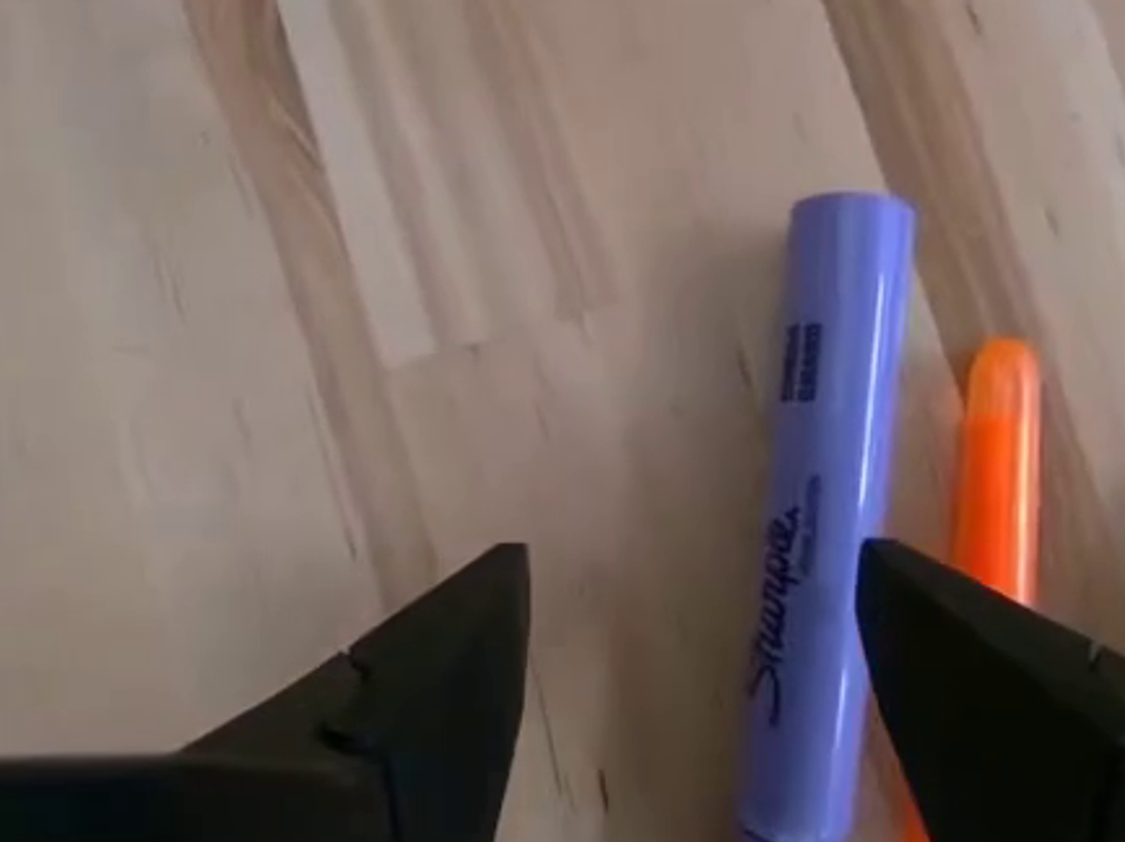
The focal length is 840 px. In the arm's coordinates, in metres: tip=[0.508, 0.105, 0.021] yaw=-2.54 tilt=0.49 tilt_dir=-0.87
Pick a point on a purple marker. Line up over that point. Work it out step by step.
Purple marker: pixel (819, 534)
Where the gripper would land: (698, 567)
Error right in the image: about 0.017 m
Error up in the image: about 0.005 m
Image right, in the arm's axes = (cos(yaw), sin(yaw)) = (cos(-2.54), sin(-2.54)) = (-0.824, -0.566)
Image up, in the arm's axes = (-sin(yaw), cos(yaw)) = (0.566, -0.824)
Move = error right * image right + error up * image up = 0.017 * (-0.824, -0.566) + 0.005 * (0.566, -0.824) = (-0.011, -0.014) m
Target = tip + move = (0.508, 0.105) + (-0.011, -0.014) = (0.497, 0.091) m
Distance to move = sqrt((-0.011)^2 + (-0.014)^2) = 0.018 m
Lined up before the move (within 0.02 m)? 0.018 < 0.02, so yes
